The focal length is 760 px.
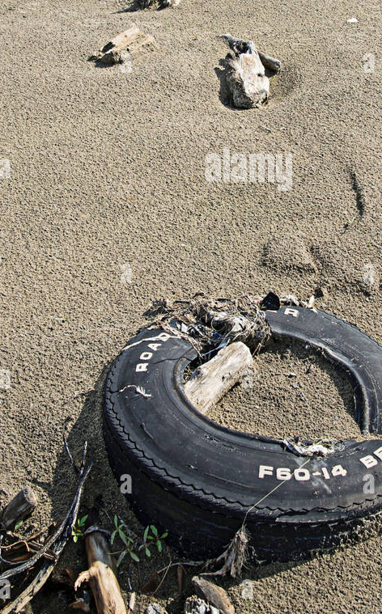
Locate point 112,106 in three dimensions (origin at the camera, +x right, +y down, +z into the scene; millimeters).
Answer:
(-659, -1666, 6223)

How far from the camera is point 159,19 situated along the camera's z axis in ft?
24.1

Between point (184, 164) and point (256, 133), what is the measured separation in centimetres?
68

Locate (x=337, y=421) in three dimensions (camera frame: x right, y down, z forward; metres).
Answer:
(0.75, 0.57, 3.93)

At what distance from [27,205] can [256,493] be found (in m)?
2.85

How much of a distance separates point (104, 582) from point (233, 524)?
619mm

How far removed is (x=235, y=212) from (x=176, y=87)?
1757 mm

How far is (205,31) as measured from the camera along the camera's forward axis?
7.10 meters

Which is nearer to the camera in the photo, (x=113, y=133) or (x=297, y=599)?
(x=297, y=599)

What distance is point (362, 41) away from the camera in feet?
22.0

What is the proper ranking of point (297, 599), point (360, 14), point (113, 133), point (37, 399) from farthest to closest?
1. point (360, 14)
2. point (113, 133)
3. point (37, 399)
4. point (297, 599)

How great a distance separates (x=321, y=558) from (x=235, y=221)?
2.39 meters

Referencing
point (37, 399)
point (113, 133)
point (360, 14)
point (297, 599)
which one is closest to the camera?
point (297, 599)

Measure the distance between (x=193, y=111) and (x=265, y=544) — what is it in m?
3.77

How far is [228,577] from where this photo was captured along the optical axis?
346cm

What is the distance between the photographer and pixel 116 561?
3621mm

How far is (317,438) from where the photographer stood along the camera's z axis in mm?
3857

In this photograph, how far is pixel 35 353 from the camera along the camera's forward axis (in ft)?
14.5

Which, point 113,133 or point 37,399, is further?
point 113,133

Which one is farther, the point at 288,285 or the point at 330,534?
the point at 288,285

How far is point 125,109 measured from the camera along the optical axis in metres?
6.18

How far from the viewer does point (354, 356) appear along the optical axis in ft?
13.6

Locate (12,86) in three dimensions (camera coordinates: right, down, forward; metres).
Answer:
(-1.56, -1.92, 6.56)
